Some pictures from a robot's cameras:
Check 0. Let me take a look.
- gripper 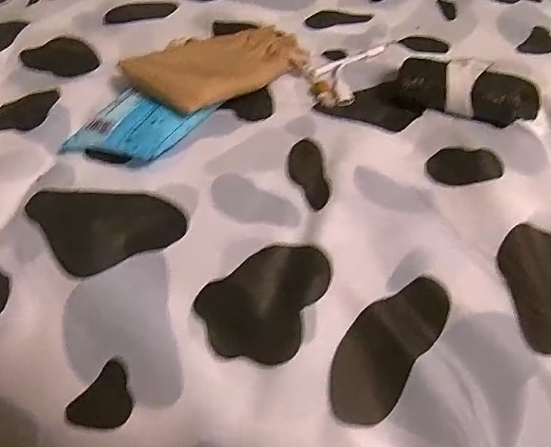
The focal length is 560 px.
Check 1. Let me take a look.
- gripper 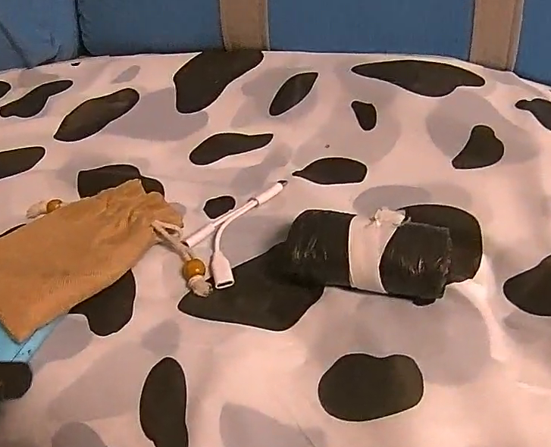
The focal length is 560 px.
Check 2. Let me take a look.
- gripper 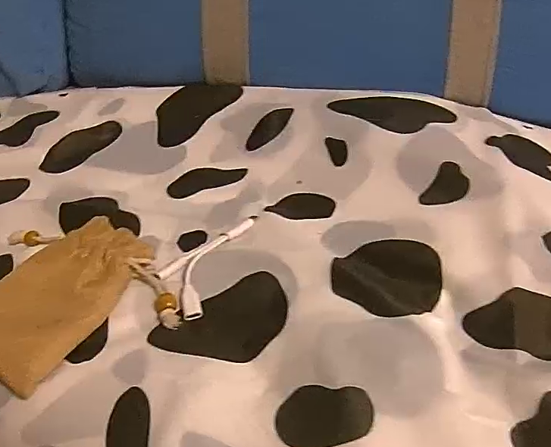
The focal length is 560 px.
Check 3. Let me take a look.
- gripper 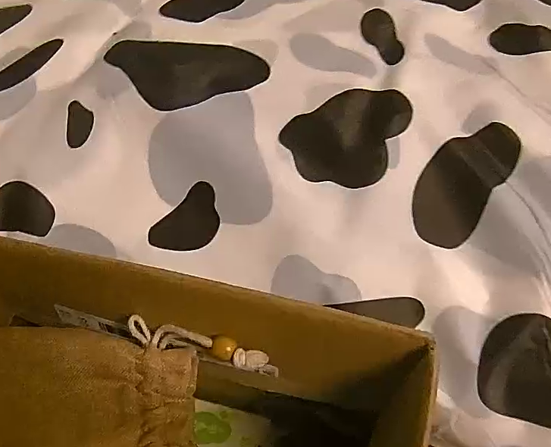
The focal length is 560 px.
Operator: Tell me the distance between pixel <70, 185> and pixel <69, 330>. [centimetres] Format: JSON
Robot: {"value_cm": 8.1}
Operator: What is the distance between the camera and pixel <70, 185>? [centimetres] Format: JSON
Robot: {"value_cm": 30.4}
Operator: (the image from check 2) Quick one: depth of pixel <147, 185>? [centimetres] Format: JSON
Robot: {"value_cm": 45.1}
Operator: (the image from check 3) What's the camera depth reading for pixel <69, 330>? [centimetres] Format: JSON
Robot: {"value_cm": 28.1}
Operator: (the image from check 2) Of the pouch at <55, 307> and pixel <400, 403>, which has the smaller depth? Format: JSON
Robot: {"value": "pixel <400, 403>"}
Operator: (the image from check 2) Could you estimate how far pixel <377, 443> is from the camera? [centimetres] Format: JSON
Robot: {"value_cm": 23.8}
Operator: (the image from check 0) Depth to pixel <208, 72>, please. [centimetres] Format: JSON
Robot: {"value_cm": 39.5}
